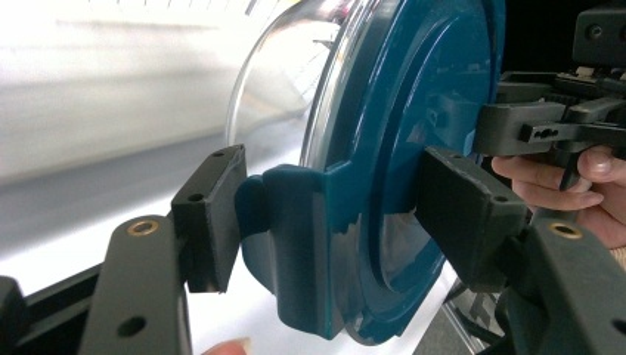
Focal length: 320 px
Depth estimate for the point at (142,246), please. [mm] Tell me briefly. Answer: The depth of the point at (142,246) is 66 millimeters.
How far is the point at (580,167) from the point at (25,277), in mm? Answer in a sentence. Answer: The segment joining the point at (580,167) and the point at (25,277) has a length of 322 millimeters.
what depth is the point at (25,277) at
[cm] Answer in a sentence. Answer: From where the picture was taken, the point at (25,277) is about 18.9 centimeters away.
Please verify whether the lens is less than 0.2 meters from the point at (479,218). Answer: yep
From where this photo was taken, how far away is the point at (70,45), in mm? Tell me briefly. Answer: The point at (70,45) is at a depth of 264 millimeters.
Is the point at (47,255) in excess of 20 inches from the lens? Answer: nope
